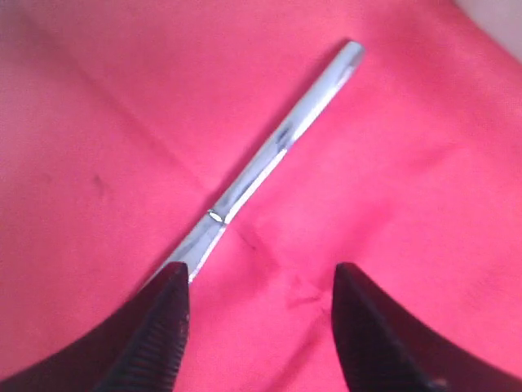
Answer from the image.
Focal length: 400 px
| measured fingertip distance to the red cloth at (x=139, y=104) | 0.125 meters. |
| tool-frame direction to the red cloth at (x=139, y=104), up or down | Up. |
